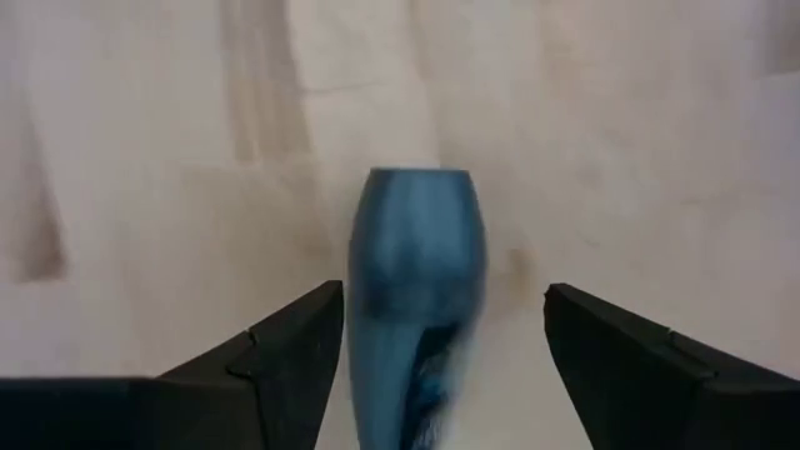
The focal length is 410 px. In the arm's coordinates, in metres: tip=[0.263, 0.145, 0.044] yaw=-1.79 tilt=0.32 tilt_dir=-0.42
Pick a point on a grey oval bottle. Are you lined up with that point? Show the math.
Grey oval bottle: pixel (416, 281)
Spot straight below the gripper: (440, 295)
Error right in the picture ≈ -0.006 m
Error up in the picture ≈ 0.004 m
Picture right, in the arm's axes = (cos(yaw), sin(yaw)) = (cos(-1.79), sin(-1.79)) = (-0.217, -0.976)
Picture up, in the arm's axes = (-sin(yaw), cos(yaw)) = (0.976, -0.217)
Move = error right × picture right + error up × picture up = -0.006 × (-0.217, -0.976) + 0.004 × (0.976, -0.217) = (0.005, 0.005) m
Target = tip + move = (0.263, 0.145) + (0.005, 0.005) = (0.268, 0.150) m
Length of the move = √(0.005² + 0.005²) = 0.007 m
Lined up (within 0.02 m)? 0.007 < 0.02, so yes
